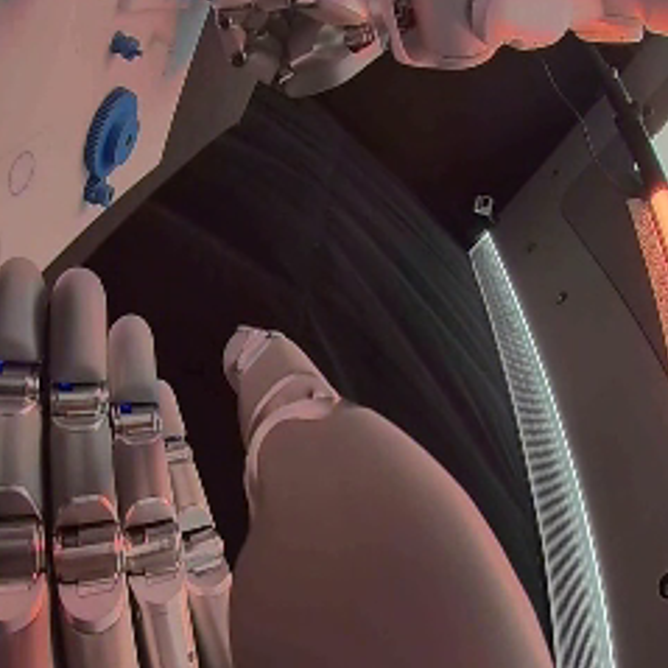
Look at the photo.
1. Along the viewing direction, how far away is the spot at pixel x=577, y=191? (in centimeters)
around 237.9 centimeters
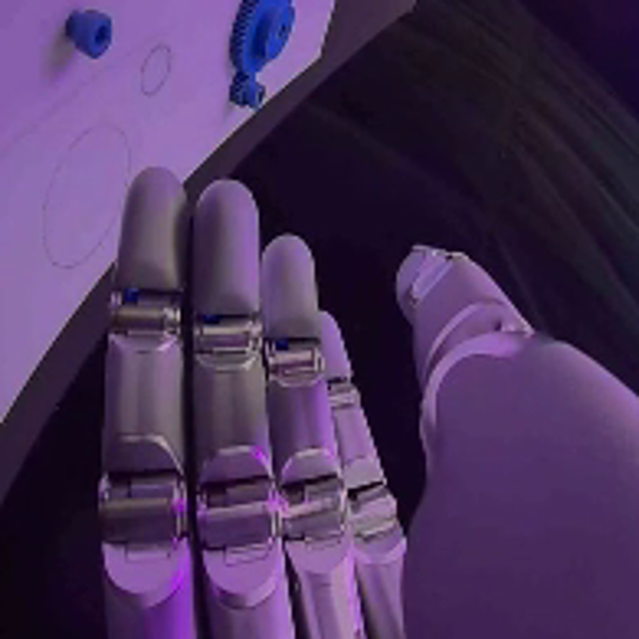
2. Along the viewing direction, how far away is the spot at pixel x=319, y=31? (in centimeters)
around 42.2 centimeters
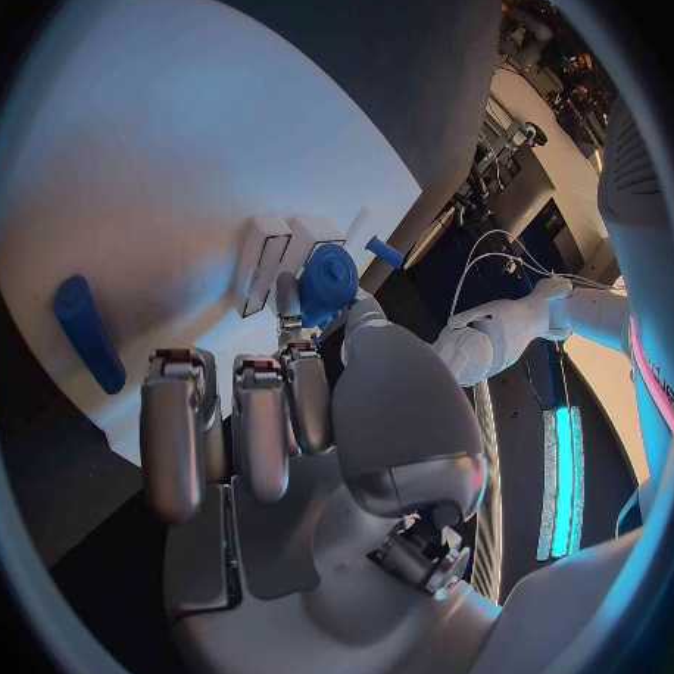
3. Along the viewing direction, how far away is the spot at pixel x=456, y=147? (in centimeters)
around 23.2 centimeters
